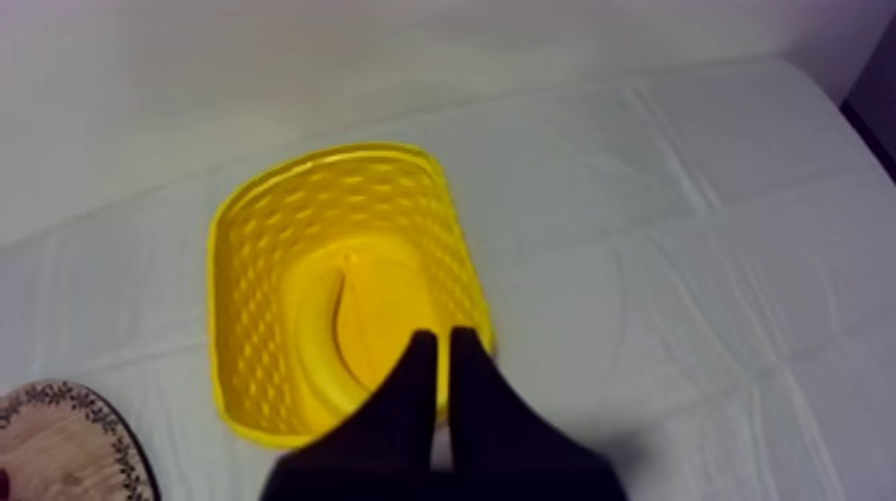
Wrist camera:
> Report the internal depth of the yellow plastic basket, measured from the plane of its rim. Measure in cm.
10
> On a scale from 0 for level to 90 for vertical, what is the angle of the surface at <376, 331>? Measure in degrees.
1
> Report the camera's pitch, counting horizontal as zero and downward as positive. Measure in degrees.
59
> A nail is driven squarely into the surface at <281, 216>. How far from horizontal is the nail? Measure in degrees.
5
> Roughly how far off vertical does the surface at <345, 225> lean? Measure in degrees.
15
